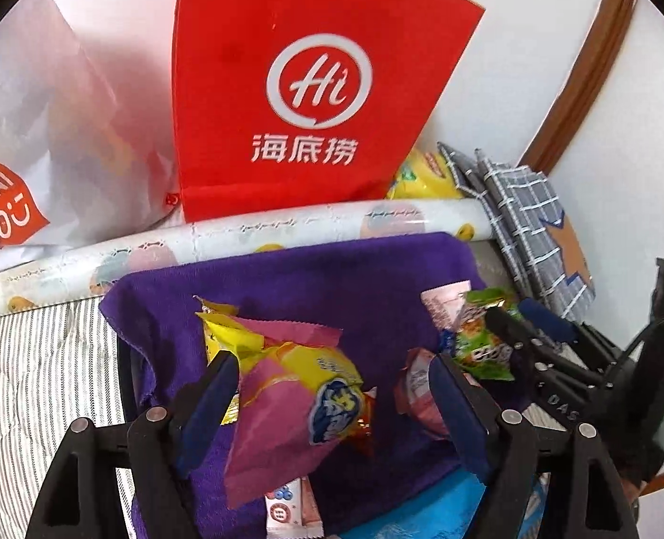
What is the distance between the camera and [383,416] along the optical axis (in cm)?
20.5

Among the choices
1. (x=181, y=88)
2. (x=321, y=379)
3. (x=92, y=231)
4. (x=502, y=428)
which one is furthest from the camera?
(x=92, y=231)

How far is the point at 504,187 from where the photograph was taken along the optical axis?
1.087ft

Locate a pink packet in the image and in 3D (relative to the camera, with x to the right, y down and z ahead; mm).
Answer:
(423, 397), at (63, 87, 179)

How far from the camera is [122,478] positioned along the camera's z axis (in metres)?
0.126

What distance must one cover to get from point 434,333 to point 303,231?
6.05 inches

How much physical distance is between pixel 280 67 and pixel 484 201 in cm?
32.0

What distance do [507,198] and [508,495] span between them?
0.368 m

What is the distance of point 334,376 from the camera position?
0.396ft

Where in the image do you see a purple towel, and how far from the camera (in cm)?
[308, 288], 25.8 cm

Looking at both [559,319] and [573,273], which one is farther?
[573,273]

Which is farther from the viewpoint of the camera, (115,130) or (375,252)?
(375,252)

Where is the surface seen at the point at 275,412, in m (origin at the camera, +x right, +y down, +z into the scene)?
(-0.022, 0.054, 0.100)

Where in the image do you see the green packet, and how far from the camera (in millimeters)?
(480, 340), 207 millimeters

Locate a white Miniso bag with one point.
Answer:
(19, 146)

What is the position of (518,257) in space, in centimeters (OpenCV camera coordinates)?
(24.8, -1.8, 33.3)

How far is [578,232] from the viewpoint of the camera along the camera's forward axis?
1.541 feet

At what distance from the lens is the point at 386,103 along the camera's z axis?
0.730ft

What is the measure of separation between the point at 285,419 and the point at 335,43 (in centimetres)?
23.4

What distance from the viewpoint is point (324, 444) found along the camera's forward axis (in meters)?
0.116

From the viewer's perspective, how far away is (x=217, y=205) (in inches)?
10.25
